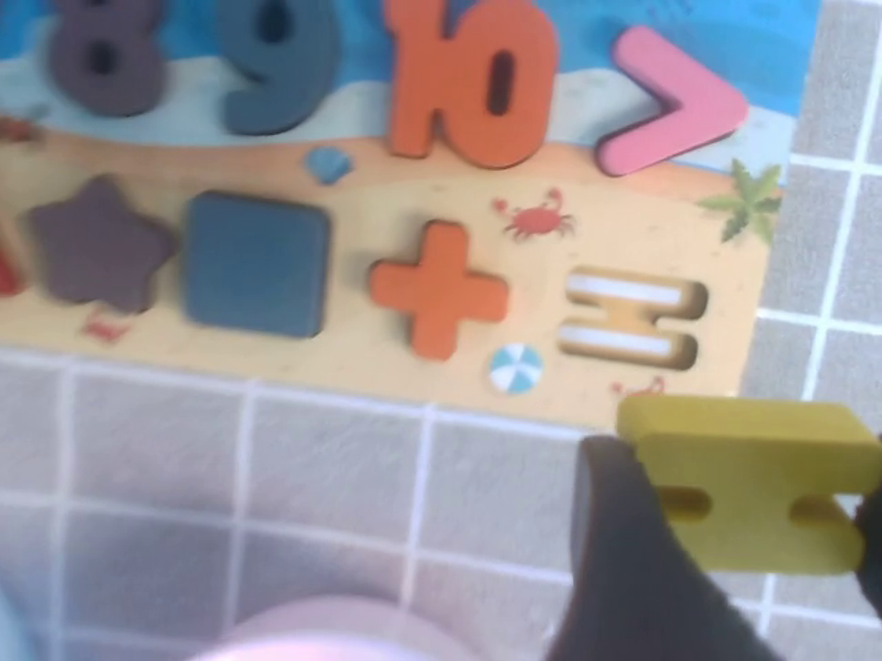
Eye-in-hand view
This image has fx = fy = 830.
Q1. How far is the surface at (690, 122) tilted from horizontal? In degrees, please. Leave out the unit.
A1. 2

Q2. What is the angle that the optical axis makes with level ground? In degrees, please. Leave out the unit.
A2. 78

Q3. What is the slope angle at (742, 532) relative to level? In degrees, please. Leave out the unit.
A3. 7

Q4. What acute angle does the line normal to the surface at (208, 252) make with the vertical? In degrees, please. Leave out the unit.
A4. 1

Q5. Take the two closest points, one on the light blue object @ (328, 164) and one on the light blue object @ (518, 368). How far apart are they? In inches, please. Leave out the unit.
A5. 2.3

